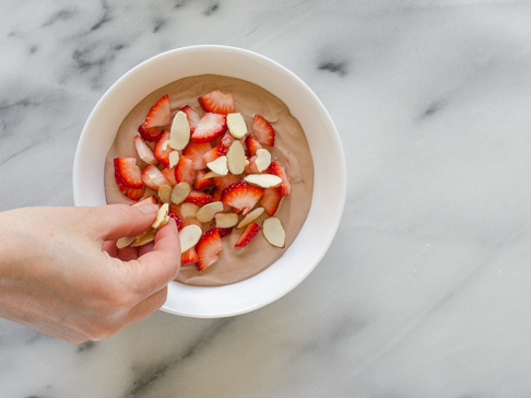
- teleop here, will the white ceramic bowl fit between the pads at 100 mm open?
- no
